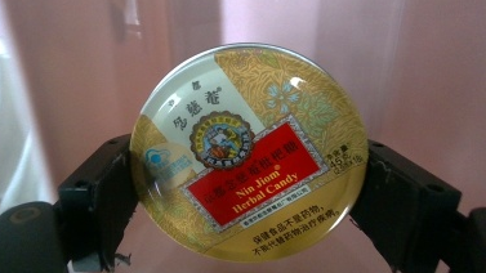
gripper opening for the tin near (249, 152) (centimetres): 6.6
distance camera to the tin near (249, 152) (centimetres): 7.9
